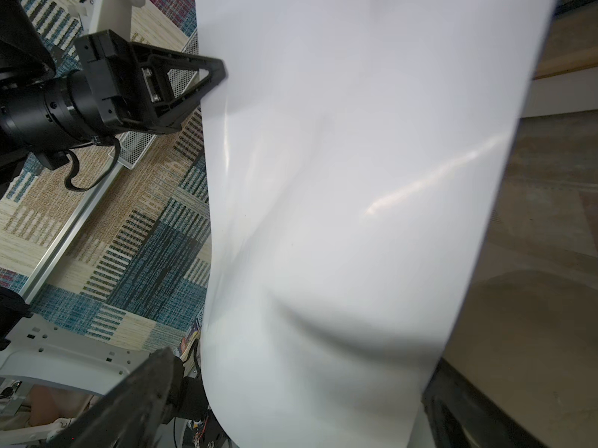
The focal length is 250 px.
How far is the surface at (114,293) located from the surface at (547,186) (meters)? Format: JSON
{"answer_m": 0.890}
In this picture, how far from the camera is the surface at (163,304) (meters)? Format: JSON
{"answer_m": 0.745}
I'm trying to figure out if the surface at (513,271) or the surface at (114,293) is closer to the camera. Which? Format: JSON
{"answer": "surface at (513,271)"}
